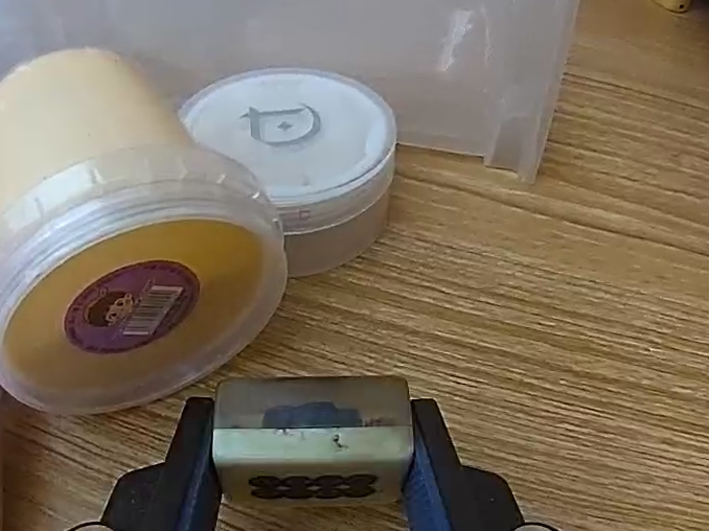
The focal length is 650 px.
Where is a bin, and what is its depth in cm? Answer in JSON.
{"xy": [254, 6], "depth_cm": 18.8}
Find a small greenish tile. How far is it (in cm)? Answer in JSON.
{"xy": [312, 440], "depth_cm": 10.6}
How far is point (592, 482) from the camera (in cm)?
13.5
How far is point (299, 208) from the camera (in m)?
0.16
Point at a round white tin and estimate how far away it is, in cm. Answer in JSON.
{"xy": [296, 153], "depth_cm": 17.3}
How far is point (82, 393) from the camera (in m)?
0.13
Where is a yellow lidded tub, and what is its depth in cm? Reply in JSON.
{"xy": [118, 247], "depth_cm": 10.6}
